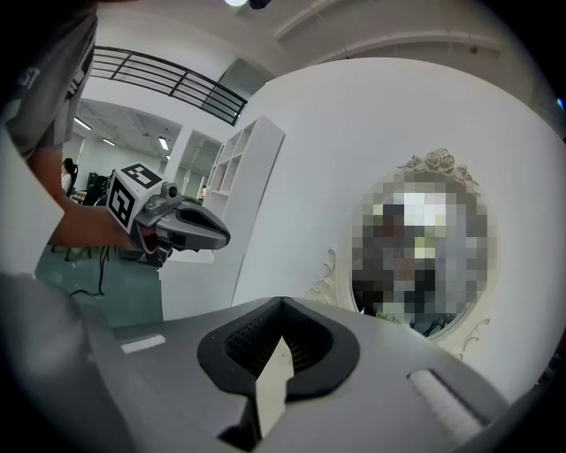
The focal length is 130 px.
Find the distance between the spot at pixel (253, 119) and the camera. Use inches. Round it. 67in
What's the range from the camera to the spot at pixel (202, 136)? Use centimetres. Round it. 227cm
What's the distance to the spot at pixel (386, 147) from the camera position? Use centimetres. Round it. 42cm
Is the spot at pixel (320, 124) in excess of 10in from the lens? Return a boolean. True
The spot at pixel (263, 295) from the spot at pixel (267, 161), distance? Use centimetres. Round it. 98cm
